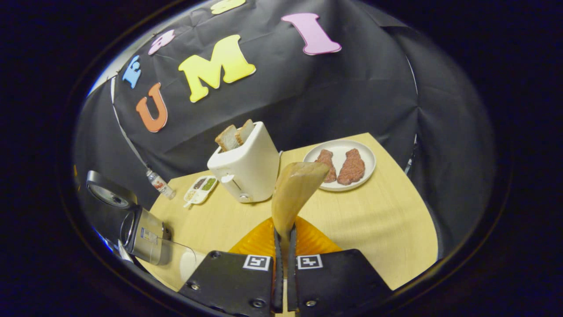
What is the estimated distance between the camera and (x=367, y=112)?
0.52 m

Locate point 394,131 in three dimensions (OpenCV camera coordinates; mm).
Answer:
(584, -170, 538)

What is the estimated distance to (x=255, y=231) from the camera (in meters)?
0.11

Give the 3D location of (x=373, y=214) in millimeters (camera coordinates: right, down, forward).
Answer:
(179, 117, 214)

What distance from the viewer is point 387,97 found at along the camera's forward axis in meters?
0.44

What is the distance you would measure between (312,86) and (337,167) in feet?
1.26

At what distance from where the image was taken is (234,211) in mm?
358

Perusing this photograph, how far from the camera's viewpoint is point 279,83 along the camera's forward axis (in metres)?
0.48

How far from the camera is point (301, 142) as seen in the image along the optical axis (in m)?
0.64

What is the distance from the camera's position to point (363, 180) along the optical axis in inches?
10.41

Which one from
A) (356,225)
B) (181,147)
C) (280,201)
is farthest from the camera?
(181,147)

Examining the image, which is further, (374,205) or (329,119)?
(329,119)

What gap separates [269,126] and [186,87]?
0.51 metres

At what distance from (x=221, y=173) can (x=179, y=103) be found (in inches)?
23.07

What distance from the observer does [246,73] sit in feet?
1.53

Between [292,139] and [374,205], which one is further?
[292,139]

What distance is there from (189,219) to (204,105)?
0.56 m

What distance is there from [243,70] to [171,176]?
0.92 metres

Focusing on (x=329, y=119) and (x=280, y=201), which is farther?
(x=329, y=119)

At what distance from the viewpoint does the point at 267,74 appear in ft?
1.53

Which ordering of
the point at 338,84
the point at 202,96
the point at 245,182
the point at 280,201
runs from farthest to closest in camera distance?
the point at 202,96, the point at 338,84, the point at 245,182, the point at 280,201

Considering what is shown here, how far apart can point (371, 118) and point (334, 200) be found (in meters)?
0.50

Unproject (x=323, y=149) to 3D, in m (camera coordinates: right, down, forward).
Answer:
(0.132, -0.040, 0.425)
